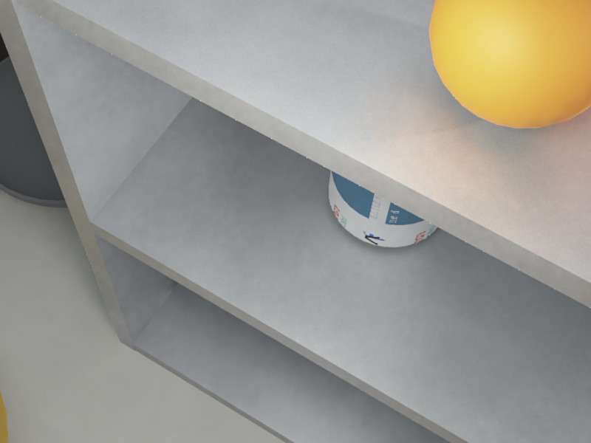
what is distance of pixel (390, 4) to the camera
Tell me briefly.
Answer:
The depth is 365 millimetres.
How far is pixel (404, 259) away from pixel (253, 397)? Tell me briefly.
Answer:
Close to 231 millimetres.
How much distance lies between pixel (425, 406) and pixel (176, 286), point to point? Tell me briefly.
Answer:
About 314 millimetres, straight-line.
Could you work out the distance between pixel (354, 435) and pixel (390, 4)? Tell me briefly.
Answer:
It's about 428 millimetres.
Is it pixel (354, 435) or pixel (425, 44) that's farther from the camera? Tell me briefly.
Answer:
Pixel (354, 435), by depth.
